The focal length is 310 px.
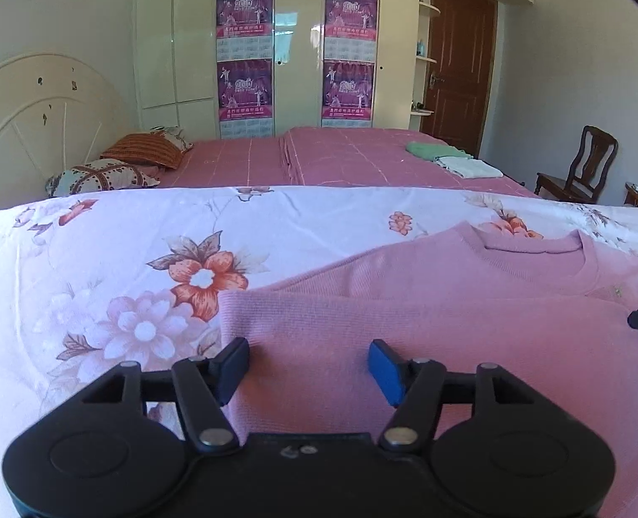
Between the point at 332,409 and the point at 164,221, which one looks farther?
the point at 164,221

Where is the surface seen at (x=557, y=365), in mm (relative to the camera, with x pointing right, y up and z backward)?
(143, -61, -140)

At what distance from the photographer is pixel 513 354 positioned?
0.494ft

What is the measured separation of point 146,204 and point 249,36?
2.133 metres

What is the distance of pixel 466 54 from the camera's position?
244.8 centimetres

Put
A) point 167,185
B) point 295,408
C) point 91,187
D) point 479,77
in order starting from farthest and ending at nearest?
point 479,77
point 167,185
point 91,187
point 295,408

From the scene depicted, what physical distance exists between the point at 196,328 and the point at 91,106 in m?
1.630

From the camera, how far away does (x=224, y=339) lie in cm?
15.5

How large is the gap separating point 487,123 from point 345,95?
6.216 feet

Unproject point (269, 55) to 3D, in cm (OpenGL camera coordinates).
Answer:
(-33.8, 144.6, -186.9)

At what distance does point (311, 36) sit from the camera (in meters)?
1.839

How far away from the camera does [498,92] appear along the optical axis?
8.847 feet

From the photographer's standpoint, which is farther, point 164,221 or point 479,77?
point 479,77

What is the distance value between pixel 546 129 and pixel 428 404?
3.246 meters

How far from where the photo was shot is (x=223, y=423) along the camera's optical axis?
0.205 ft

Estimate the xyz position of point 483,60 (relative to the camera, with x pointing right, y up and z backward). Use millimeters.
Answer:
(1750, 2132, -2502)

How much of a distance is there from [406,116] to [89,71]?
2.275 m

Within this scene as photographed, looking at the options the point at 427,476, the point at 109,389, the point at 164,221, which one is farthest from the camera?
the point at 164,221

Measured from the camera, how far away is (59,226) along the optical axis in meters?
0.232

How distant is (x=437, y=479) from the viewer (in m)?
0.045

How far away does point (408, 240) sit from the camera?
0.252 m

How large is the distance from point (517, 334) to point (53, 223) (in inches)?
16.14
